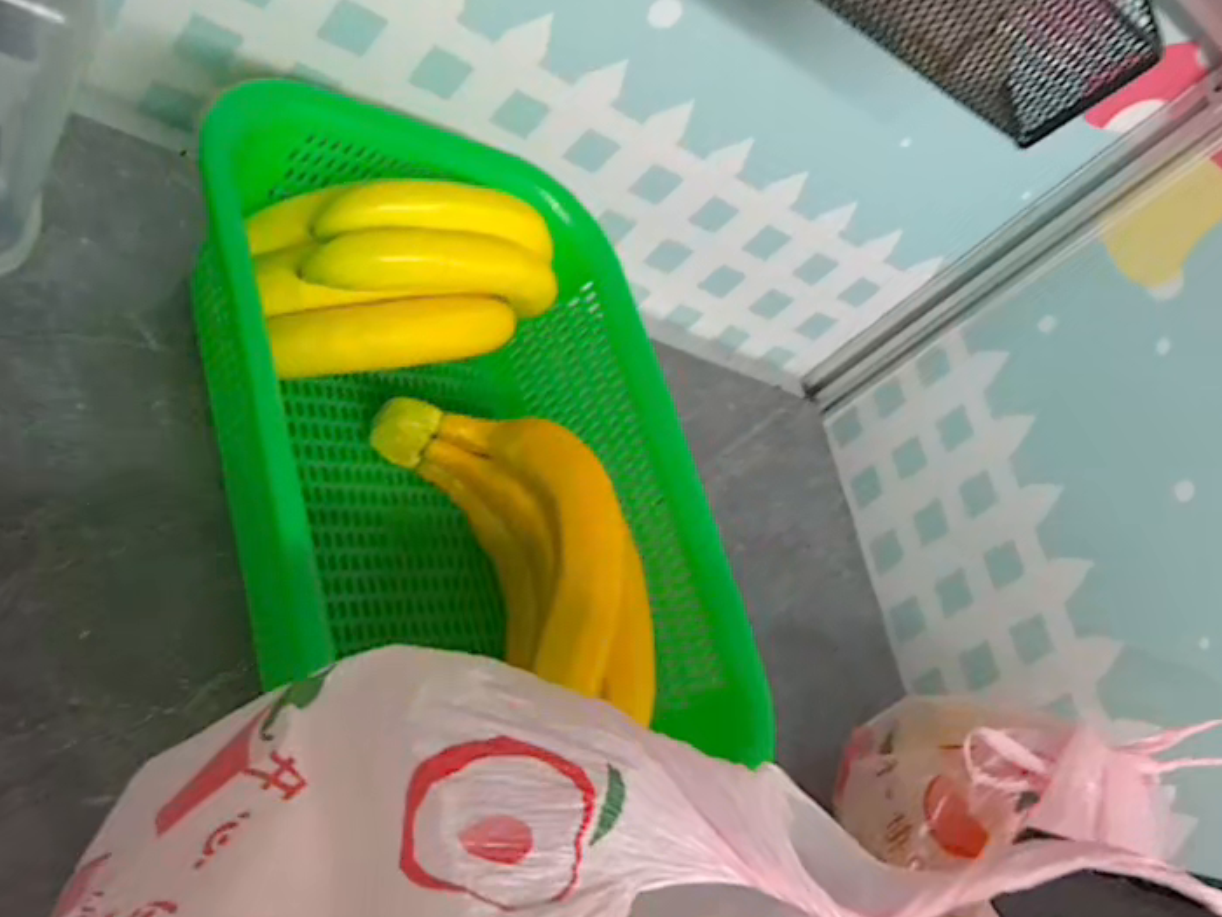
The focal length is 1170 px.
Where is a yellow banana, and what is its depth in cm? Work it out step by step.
Position in the image: (390, 261)
Edge pixels: (314, 249), (556, 282)
Size in pixels = √((556 - 314)² + (282 - 249)²) = 244 px
True size ≈ 13.2 cm
Depth = focal length × true size / size in pixels = 1170 × 13.2 / 244 = 63.3 cm
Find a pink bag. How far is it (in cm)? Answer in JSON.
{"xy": [948, 771], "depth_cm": 68.3}
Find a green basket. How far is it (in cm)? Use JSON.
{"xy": [367, 566], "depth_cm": 59.5}
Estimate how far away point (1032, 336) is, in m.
0.970
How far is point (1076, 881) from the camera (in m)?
0.287
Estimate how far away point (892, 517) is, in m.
1.032
